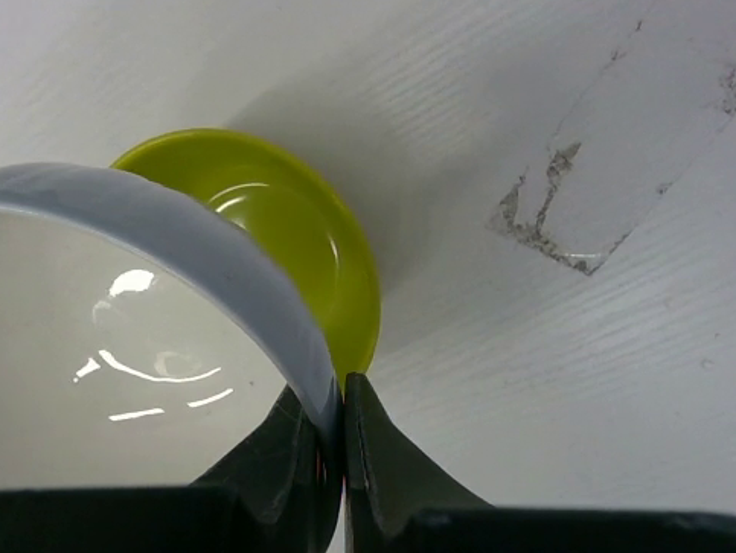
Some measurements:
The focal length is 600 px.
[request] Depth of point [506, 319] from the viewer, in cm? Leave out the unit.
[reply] 23.7
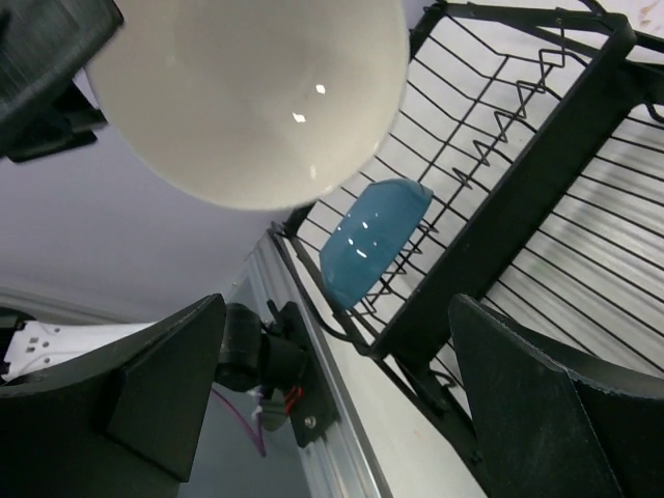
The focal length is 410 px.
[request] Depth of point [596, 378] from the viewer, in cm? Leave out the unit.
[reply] 7.3
